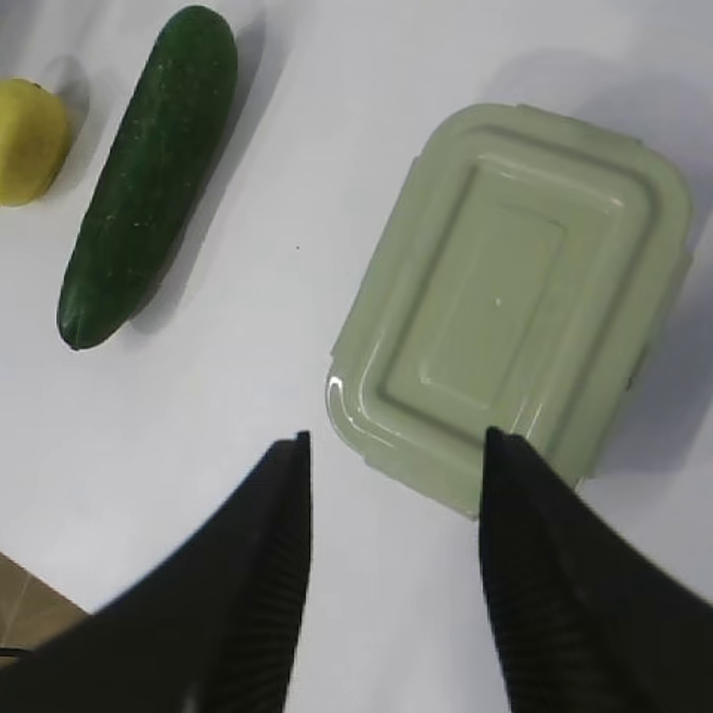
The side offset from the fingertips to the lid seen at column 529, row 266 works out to 2.0 in to the right.
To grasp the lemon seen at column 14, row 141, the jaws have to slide left.
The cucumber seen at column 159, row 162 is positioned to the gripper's left.
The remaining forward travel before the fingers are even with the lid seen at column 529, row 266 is 5.4 in.
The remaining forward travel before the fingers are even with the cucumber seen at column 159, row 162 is 9.7 in.
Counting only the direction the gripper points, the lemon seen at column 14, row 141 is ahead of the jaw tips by 11.0 in.
